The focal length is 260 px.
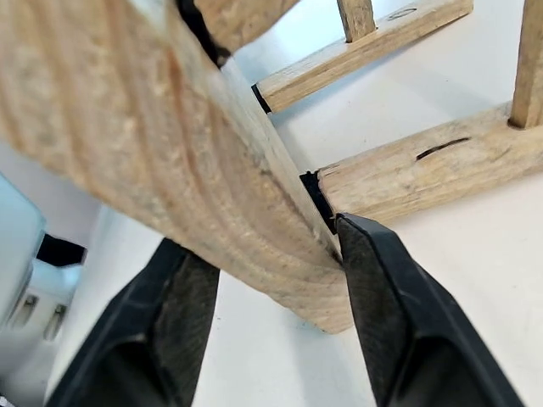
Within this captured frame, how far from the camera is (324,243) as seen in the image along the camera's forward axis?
8.0cm

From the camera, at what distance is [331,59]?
0.226m

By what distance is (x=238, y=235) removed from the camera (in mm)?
63

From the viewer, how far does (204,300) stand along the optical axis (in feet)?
0.234

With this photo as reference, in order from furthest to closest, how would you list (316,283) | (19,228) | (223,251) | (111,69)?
1. (19,228)
2. (316,283)
3. (223,251)
4. (111,69)

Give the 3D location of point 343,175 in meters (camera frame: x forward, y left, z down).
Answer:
(0.139, -0.036, -0.020)

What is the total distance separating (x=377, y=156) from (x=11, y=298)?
0.847ft

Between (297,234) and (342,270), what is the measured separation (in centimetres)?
3.1

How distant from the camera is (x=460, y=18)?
23.9 centimetres

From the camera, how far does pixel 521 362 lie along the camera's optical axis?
0.091m

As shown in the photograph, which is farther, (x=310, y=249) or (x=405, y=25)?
(x=405, y=25)

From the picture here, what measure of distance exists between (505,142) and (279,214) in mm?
124

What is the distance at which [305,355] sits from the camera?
12.1 centimetres

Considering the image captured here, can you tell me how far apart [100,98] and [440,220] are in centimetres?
14.0

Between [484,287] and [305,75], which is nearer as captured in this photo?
[484,287]

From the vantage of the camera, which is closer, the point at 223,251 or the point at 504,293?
the point at 223,251

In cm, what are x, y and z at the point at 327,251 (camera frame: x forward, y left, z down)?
(8.2, -1.6, 1.2)

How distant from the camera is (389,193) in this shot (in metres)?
0.124

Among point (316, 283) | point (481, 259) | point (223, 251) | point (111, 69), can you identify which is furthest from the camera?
point (481, 259)

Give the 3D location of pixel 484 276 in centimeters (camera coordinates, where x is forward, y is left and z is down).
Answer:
(11.1, -8.9, 2.8)

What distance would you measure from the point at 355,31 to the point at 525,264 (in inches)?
8.79

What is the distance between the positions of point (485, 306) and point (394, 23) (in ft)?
0.808

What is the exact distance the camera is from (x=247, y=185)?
0.058 metres
